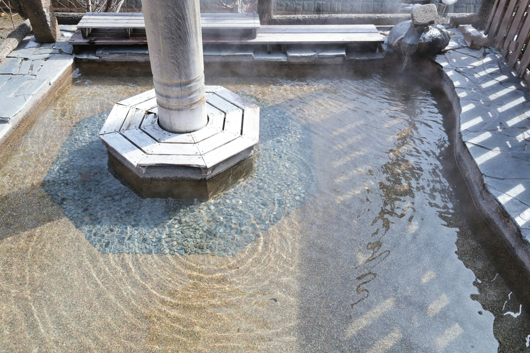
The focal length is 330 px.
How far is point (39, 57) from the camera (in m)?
5.51
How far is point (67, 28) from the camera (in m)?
6.48
